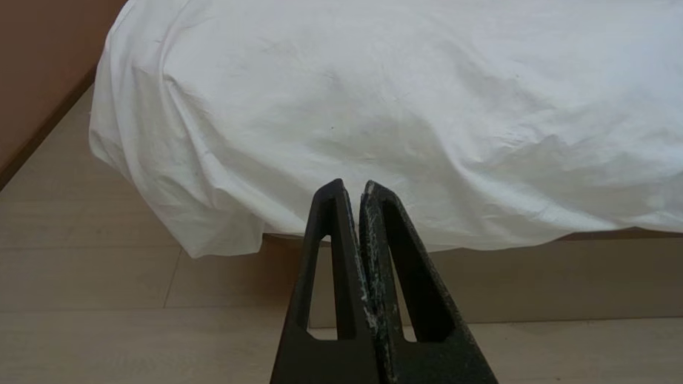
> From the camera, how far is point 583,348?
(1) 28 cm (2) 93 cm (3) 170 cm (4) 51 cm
2
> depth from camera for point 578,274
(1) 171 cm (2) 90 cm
2
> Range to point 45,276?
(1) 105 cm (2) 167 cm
1
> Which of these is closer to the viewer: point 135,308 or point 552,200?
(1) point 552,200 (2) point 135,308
1
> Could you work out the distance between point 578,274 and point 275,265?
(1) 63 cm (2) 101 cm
1
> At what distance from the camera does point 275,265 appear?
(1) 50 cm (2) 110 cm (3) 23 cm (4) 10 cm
2
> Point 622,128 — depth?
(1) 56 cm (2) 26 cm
1
